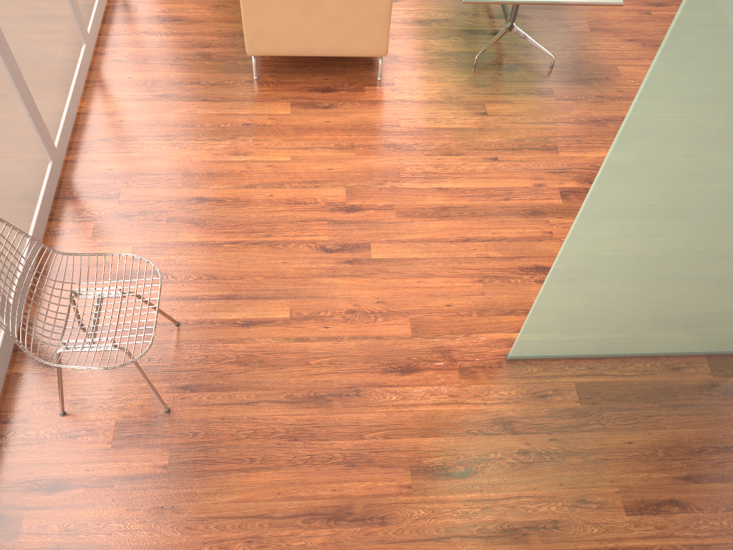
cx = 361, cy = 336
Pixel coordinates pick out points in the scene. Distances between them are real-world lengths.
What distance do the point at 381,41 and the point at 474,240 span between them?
142cm

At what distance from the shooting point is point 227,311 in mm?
3047

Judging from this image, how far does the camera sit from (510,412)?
9.31 ft

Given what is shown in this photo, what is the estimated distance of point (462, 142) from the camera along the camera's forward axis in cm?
376

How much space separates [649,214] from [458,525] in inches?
54.3

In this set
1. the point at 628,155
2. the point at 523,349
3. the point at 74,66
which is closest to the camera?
the point at 628,155

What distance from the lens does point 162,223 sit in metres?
3.31

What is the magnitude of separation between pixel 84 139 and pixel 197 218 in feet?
2.99

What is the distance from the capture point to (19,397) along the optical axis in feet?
9.04

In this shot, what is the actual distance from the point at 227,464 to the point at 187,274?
1.03 meters

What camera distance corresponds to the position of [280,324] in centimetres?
302

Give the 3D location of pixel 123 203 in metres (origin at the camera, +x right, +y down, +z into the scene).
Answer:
(-1.27, -0.71, 3.37)

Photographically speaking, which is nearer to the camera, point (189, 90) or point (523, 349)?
point (523, 349)

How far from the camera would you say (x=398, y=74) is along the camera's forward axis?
407 cm

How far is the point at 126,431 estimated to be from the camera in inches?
106

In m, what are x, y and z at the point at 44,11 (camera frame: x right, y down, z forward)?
(-1.65, -1.69, 3.29)

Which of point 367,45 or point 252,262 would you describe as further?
point 367,45

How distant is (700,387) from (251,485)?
6.89 ft

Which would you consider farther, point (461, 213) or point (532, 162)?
point (532, 162)

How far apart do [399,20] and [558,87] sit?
1.20 meters

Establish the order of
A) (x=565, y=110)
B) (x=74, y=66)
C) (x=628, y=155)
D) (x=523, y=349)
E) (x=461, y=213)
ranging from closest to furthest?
(x=628, y=155), (x=523, y=349), (x=461, y=213), (x=74, y=66), (x=565, y=110)

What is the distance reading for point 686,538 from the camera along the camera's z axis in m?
2.58

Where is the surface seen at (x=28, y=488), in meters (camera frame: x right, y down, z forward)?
(-1.34, 0.61, 2.55)
